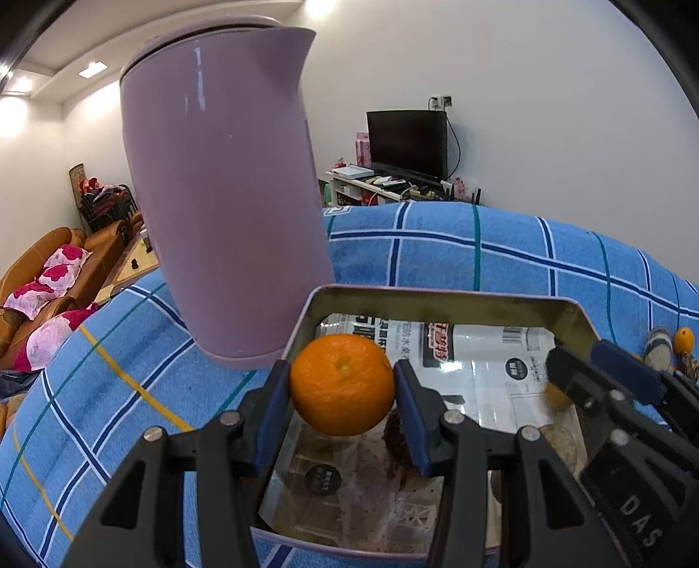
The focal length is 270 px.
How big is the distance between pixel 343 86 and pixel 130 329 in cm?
278.6

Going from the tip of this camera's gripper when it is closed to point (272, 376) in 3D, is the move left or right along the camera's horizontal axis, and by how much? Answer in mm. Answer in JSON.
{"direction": "left", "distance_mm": 27}

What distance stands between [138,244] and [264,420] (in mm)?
1985

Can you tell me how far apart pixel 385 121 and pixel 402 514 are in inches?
80.69

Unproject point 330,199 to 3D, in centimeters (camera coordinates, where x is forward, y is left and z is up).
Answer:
(241.1, 10.5, 93.7)

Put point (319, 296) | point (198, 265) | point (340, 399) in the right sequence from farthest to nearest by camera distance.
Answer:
point (319, 296), point (198, 265), point (340, 399)

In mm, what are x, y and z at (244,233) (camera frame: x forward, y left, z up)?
(137, 53, 36)

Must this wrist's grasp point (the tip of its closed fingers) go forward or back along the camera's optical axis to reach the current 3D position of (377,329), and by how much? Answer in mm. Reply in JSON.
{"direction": "forward", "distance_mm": 61}

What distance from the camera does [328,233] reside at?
0.286 m

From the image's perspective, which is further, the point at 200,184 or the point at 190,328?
the point at 190,328

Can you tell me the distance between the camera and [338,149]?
2584mm

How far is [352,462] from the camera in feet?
0.417

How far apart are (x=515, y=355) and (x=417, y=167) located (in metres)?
1.698

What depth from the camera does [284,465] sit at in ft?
0.407

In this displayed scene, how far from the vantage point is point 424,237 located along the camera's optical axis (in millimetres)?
236

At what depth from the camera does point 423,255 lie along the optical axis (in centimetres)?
23.1

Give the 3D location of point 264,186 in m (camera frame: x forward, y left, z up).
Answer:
(0.130, 0.042, 0.060)

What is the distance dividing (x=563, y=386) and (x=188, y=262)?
206 mm

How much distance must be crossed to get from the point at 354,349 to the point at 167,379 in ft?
0.553

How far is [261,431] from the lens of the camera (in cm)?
7.3

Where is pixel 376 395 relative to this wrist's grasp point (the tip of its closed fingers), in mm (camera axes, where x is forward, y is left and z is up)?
(-32, -14, -2)

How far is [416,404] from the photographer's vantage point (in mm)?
85

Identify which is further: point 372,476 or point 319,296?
point 319,296

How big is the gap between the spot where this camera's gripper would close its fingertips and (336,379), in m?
0.032

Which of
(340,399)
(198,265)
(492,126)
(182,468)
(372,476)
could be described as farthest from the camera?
(492,126)

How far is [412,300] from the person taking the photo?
0.177m
